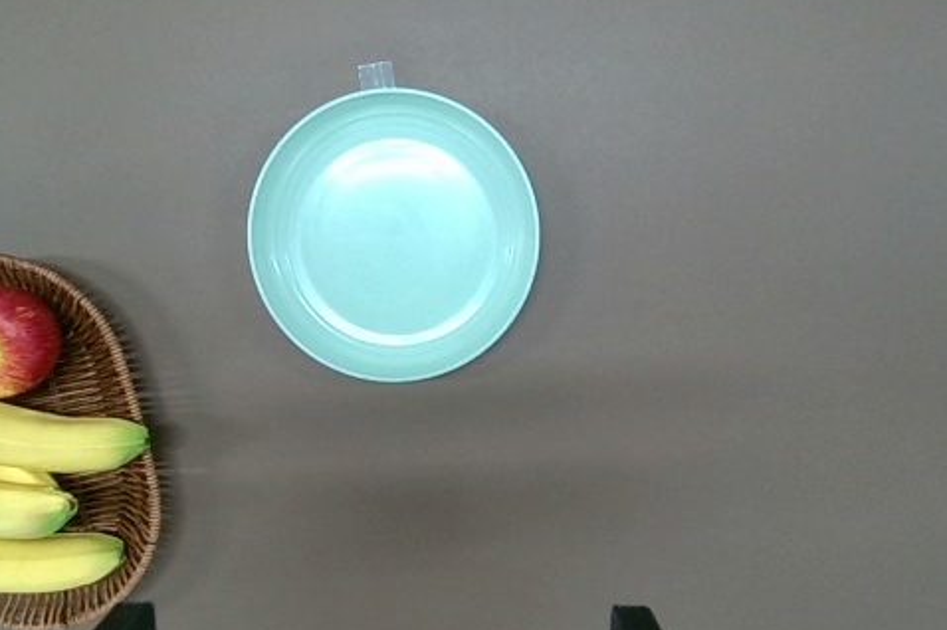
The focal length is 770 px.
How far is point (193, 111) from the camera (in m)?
0.54
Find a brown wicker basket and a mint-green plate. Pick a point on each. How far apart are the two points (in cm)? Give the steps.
Brown wicker basket: at (92, 383), depth ≈ 55.4 cm
Mint-green plate: at (395, 209), depth ≈ 53.6 cm
Offset in the image plane ≈ 25.2 cm
Depth offset = 55.4 - 53.6 = 1.8 cm
Total distance = √(offset in the image plane² + depth offset²) = √(25.2² + 1.8²) = 25.3 cm
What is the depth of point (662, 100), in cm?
52.3
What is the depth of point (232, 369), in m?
0.56
